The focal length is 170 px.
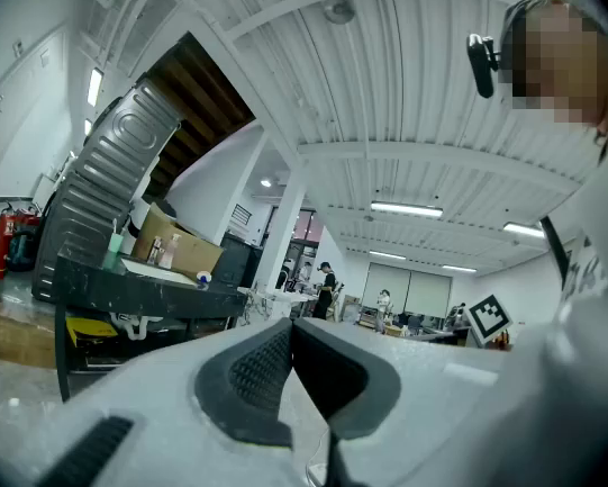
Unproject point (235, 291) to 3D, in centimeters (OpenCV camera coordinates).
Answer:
(-44.5, 32.2, 104.2)

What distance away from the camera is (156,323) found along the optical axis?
97.9 cm

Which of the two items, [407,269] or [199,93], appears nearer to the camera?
[199,93]

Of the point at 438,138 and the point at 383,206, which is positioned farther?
the point at 383,206

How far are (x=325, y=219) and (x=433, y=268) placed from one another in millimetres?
3738

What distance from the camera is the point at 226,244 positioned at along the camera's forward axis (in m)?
1.84

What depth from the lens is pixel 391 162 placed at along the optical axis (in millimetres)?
2158

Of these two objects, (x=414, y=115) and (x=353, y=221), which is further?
(x=353, y=221)

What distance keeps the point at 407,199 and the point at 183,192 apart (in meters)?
3.76

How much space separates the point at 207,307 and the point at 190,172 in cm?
246.5

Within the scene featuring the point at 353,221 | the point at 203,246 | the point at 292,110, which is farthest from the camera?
the point at 353,221

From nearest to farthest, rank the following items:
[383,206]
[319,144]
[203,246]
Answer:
[203,246], [319,144], [383,206]

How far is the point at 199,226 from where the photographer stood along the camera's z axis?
1.69 metres

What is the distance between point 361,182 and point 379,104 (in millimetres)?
1475

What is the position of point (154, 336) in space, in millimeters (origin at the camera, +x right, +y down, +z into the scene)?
(-996, 654, 832)

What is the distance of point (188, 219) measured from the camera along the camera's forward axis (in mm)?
1828

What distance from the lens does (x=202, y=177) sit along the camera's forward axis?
2.04 metres

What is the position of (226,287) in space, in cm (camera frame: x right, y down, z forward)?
(-52.0, 30.2, 106.4)

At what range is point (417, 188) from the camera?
2.46 m

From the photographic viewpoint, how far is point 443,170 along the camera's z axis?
1.91 metres

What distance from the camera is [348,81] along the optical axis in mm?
1255

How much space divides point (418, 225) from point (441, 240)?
3.780ft

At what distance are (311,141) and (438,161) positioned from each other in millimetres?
1696
